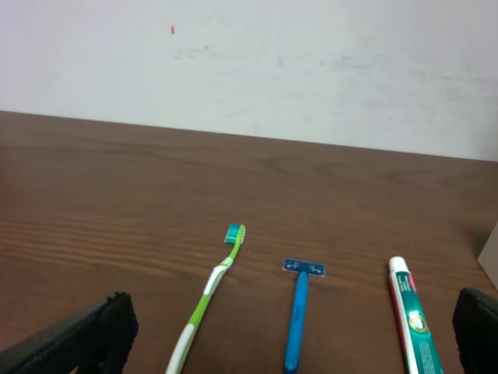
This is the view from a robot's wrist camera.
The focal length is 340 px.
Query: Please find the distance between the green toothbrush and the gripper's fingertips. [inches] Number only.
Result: 10.6
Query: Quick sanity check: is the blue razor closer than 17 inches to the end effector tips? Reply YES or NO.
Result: YES
